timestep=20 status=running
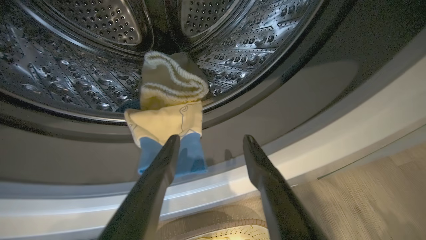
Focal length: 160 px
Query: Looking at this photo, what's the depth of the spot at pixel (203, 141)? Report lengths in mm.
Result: ~183 millimetres
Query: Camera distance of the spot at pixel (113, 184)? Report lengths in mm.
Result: ~153 millimetres
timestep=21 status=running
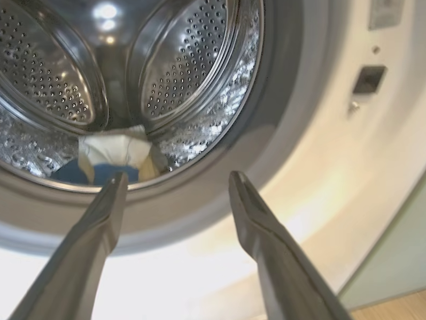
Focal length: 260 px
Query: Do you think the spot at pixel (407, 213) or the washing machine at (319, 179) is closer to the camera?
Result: The washing machine at (319, 179)
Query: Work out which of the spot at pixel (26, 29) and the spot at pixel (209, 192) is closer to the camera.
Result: The spot at pixel (209, 192)
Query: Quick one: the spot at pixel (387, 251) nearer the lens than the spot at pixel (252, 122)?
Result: No
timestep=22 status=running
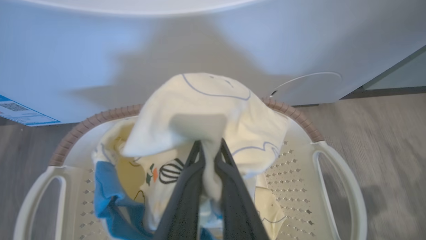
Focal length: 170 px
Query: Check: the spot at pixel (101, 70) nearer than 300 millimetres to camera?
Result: Yes
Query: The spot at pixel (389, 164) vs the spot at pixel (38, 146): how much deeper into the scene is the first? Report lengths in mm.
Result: ~59 millimetres
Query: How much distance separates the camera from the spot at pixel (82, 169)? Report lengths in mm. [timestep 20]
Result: ~148 millimetres
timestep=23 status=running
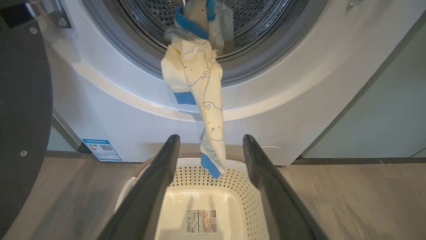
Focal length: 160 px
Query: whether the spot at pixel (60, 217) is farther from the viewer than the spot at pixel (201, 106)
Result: Yes
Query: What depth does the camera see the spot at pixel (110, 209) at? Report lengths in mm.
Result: ~431 millimetres
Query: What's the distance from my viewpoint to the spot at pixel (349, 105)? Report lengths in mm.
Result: ~323 millimetres
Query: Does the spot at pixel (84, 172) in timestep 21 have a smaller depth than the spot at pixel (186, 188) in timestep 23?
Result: Yes
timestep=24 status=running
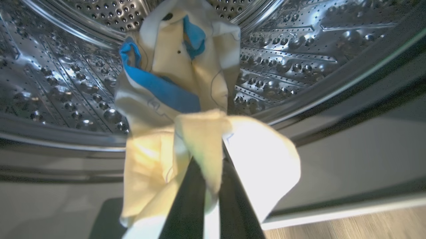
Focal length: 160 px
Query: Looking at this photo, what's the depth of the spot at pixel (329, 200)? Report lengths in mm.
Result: ~106 millimetres
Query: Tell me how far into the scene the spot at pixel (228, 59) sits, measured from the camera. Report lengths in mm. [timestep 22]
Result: ~194 millimetres
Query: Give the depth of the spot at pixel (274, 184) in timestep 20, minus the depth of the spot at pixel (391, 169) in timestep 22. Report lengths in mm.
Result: -289 millimetres
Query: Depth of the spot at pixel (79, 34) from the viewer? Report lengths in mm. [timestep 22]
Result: ~137 millimetres
